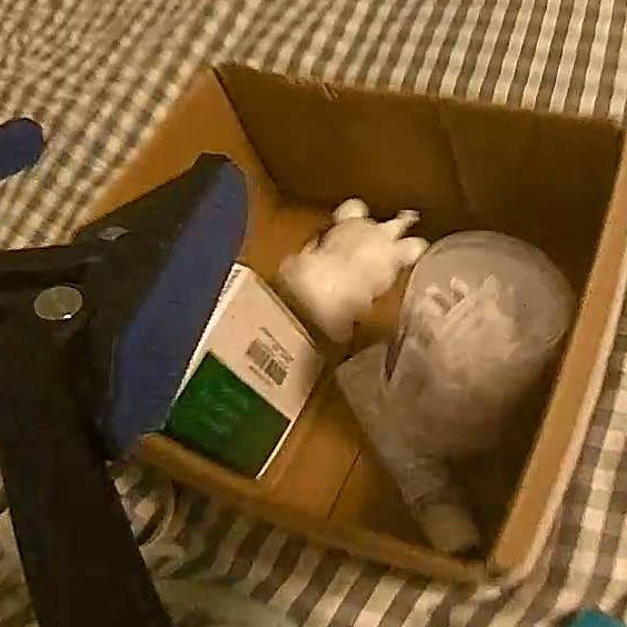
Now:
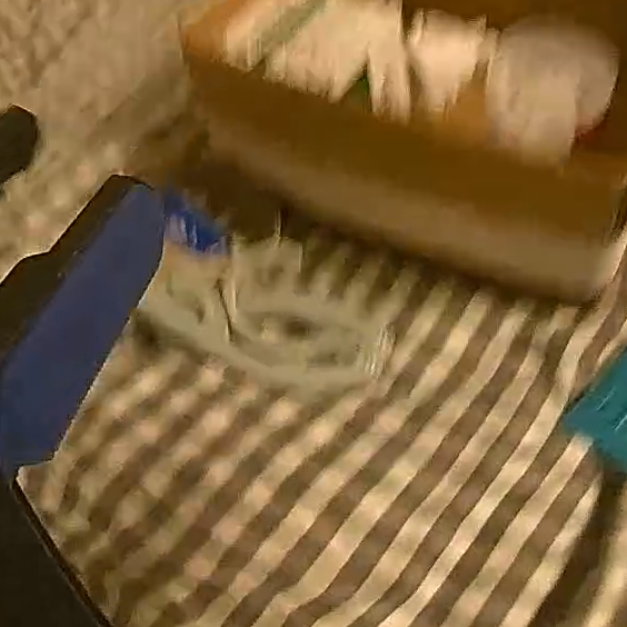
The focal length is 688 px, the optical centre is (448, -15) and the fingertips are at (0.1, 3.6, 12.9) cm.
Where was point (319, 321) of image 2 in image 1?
[219, 613]
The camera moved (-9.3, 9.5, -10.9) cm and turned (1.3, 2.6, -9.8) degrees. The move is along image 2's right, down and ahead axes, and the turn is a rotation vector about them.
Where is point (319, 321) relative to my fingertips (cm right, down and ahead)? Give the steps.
Same point in image 1: (219, 613)
Lens distortion: too large to triangulate
Depth ≈ 28.9 cm
Right of the camera ≈ -6.0 cm
Down from the camera ≈ 15.7 cm
Offset = (right, down, depth) − fingertips = (-6.0, 15.7, 28.9) − (0.1, 3.6, 12.9) = (-6.1, 12.1, 16.0) cm
Between the fingers? no
